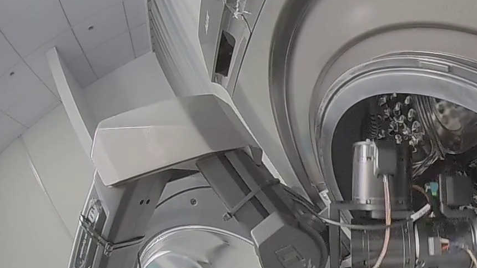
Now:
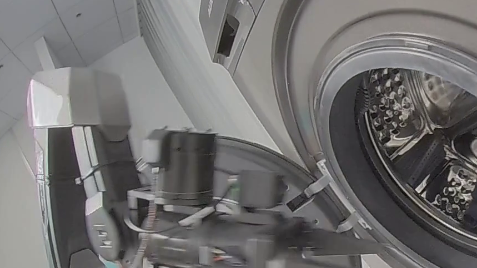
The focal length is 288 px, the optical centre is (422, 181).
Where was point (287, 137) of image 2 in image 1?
[288, 164]
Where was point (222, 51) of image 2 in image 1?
[220, 71]
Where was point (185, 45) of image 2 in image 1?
[195, 62]
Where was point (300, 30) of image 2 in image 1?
[298, 48]
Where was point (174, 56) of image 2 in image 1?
[185, 73]
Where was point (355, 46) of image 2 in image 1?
[360, 67]
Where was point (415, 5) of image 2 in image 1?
[433, 16]
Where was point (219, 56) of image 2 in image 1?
[217, 75]
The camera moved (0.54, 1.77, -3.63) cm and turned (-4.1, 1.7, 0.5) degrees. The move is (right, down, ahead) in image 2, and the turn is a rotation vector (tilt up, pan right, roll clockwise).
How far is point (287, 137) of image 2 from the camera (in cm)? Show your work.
Match in image 1: (288, 164)
Lens distortion: too large to triangulate
Estimated depth ≈ 40.9 cm
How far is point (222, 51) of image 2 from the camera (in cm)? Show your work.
Match in image 1: (220, 71)
Lens distortion: too large to triangulate
Estimated depth ≈ 34.9 cm
